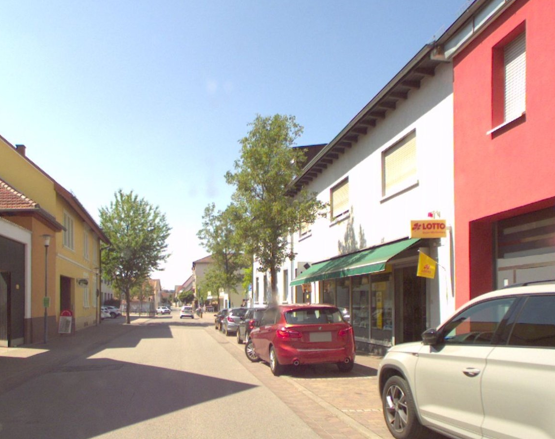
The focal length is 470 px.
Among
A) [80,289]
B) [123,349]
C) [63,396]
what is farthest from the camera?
[80,289]

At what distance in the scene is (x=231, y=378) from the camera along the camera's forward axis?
887cm

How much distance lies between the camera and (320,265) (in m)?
18.8

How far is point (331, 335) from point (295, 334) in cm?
77

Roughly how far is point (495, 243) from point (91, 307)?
99.1 feet

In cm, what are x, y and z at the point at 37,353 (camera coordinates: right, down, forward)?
(-703, 379, 1233)

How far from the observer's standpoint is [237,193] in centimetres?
1743

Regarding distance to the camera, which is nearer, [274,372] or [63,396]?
[63,396]

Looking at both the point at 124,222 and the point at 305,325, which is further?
the point at 124,222

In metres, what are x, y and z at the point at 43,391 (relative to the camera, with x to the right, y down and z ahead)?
(-3.78, 2.68, 6.73)

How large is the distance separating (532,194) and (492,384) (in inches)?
235

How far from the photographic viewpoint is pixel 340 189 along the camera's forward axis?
62.4ft

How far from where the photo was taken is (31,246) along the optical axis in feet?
59.0

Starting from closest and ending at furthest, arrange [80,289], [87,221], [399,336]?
1. [399,336]
2. [80,289]
3. [87,221]

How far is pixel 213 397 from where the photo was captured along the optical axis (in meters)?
6.84

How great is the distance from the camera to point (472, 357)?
13.7 feet

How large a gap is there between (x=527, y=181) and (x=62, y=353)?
1226cm

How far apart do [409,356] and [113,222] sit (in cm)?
3776

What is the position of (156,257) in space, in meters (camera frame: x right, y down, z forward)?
(-10.97, 3.28, 40.89)

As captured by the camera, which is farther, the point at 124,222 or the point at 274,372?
the point at 124,222

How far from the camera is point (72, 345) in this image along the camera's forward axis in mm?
15960

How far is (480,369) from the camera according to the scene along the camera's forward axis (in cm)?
404

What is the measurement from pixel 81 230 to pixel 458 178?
24.7m
